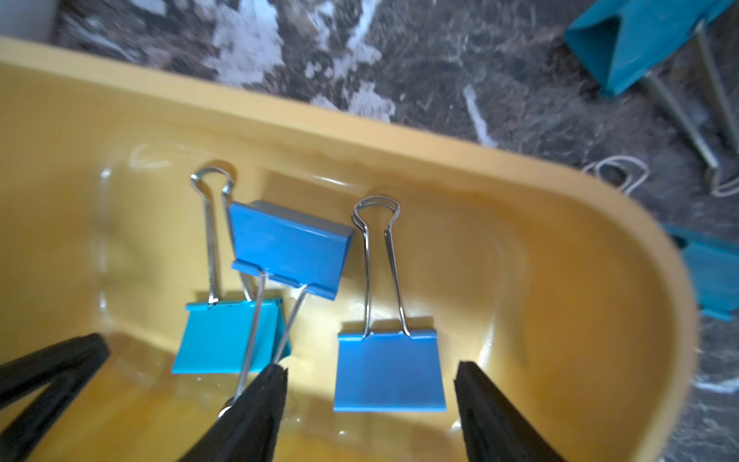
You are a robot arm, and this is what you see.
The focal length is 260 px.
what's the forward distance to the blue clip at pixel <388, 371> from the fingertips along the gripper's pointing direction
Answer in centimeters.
2.3 cm.
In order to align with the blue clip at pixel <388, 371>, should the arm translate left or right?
Right.
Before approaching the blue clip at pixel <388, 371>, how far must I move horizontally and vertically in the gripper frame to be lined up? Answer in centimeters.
Right by 1.0 cm, down by 2.7 cm.
